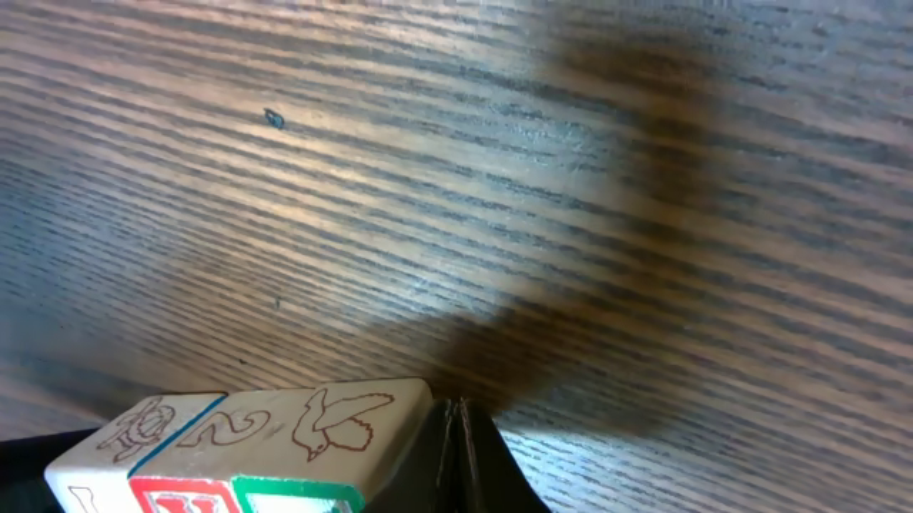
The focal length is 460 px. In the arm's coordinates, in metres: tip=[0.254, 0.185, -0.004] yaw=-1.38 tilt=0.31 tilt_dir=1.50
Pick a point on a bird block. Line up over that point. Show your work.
Bird block: at (344, 419)
Spot straight below the gripper: (459, 405)
Error right in the picture ≈ -0.021 m
Error up in the picture ≈ 0.000 m
Picture right, in the arm's axes = (cos(yaw), sin(yaw)) = (cos(-1.38), sin(-1.38)) = (0.190, -0.982)
Picture up, in the arm's axes = (-sin(yaw), cos(yaw)) = (0.982, 0.190)
Move = error right × picture right + error up × picture up = -0.021 × (0.190, -0.982) + 0.000 × (0.982, 0.190) = (-0.004, 0.021) m
Goal = tip + move = (0.254, 0.185) + (-0.004, 0.021) = (0.250, 0.206) m
Length of the move = √((-0.004)² + 0.021²) = 0.021 m
Lined up before the move (within 0.02 m)? 0.021 ≥ 0.02, so no
